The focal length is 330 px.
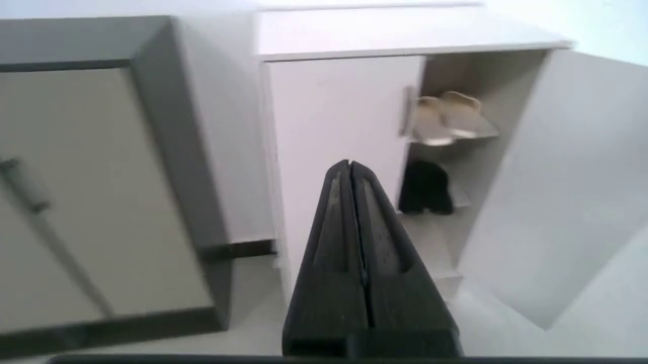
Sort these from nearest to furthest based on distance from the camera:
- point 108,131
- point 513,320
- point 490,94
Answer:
point 108,131 → point 490,94 → point 513,320

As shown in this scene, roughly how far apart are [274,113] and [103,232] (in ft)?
1.407

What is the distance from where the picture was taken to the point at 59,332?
0.869m

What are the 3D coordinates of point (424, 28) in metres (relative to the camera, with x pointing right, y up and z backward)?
(0.187, 0.290, -0.604)

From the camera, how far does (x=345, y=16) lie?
67.0 centimetres

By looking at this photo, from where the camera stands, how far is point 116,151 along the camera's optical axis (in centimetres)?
55.0

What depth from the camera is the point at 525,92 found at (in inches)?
25.23

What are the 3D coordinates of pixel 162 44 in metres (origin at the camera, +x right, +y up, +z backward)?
(-0.296, 0.262, -0.608)

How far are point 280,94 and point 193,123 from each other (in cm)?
33.7

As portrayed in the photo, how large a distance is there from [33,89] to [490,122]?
2.769 ft

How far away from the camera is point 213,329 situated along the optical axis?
0.950 meters

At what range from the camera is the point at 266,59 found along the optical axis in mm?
496

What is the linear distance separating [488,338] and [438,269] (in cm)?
26.1

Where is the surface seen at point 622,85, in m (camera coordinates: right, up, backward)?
(0.477, 0.161, -0.522)

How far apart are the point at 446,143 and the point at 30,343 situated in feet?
3.869

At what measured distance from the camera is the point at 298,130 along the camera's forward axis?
0.577 meters

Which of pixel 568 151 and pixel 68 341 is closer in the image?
pixel 568 151

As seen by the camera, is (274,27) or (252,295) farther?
(252,295)

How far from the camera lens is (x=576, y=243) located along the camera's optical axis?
0.671 metres

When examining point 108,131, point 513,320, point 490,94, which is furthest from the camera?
point 513,320

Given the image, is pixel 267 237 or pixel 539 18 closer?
pixel 539 18

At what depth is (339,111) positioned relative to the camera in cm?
56.7

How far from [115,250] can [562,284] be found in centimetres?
97.3
